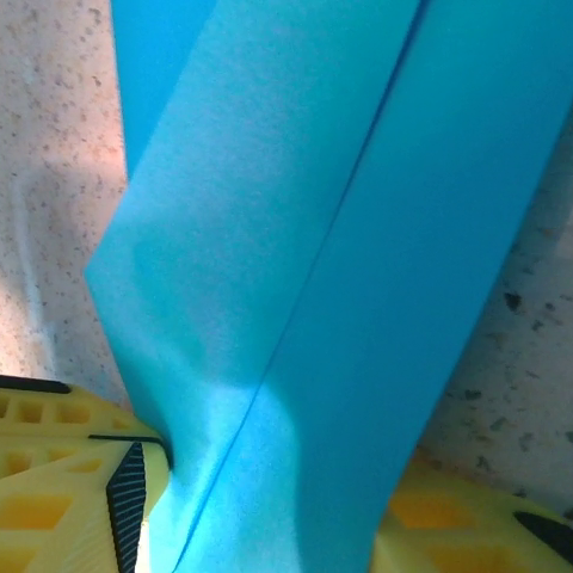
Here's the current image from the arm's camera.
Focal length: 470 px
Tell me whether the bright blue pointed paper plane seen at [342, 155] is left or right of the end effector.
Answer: right
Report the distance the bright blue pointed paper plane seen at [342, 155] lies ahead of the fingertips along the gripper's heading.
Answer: approx. 7 mm
